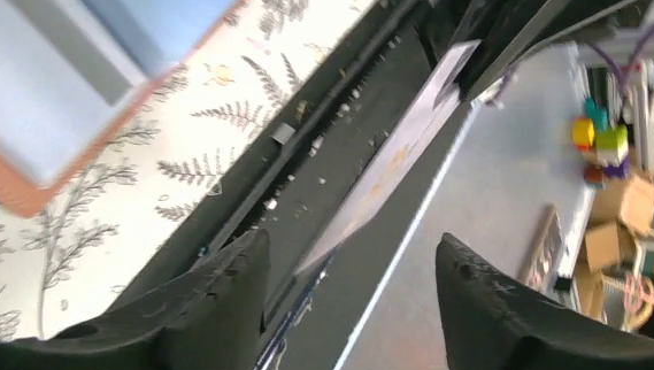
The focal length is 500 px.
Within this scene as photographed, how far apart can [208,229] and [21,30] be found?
118 mm

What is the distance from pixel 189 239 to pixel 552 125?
1.875ft

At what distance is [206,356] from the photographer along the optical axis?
0.090 m

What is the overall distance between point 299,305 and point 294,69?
0.139 m

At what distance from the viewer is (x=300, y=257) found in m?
0.298

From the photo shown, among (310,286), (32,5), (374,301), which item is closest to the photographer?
(32,5)

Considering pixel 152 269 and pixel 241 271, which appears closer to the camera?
pixel 241 271

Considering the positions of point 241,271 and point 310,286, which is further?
point 310,286

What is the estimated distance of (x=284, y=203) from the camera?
28.6cm

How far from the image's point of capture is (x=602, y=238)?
279.9 cm

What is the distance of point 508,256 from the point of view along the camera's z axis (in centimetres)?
56.6

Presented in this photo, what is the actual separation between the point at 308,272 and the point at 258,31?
0.468 feet

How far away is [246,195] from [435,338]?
0.831ft

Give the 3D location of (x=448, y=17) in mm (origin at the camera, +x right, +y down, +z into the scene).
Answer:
(101, -138, 400)

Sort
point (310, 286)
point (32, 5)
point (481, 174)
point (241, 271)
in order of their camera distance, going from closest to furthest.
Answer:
1. point (241, 271)
2. point (32, 5)
3. point (310, 286)
4. point (481, 174)

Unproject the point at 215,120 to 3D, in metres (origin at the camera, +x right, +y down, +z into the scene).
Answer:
(-0.054, -0.032, 0.246)

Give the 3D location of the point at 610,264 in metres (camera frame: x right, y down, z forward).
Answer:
(1.747, 0.492, 2.930)

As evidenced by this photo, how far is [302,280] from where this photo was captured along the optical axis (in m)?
0.300

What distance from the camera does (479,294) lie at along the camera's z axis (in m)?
0.094

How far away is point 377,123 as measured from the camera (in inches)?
13.69

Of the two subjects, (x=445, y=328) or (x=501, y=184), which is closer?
(x=445, y=328)

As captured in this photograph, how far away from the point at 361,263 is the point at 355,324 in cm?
4.2

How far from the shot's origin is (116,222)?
8.35 inches
